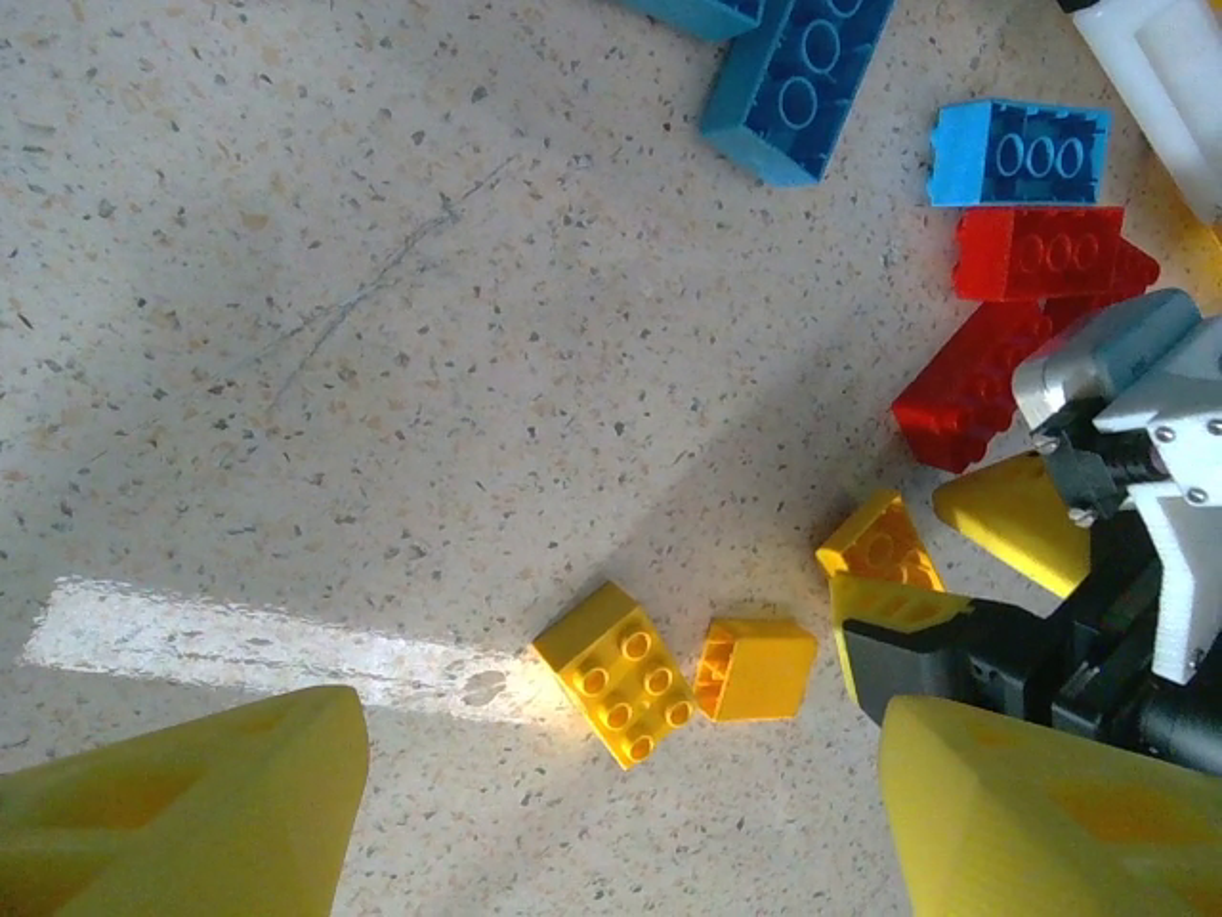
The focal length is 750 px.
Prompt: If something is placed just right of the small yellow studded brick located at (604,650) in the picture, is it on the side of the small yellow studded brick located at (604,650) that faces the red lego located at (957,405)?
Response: Yes

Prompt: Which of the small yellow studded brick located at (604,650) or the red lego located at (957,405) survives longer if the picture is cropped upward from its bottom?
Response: The red lego

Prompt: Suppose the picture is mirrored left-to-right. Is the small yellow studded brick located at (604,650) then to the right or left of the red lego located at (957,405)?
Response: Right

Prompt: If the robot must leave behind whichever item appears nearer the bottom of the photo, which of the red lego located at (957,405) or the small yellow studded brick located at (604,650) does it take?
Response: The red lego

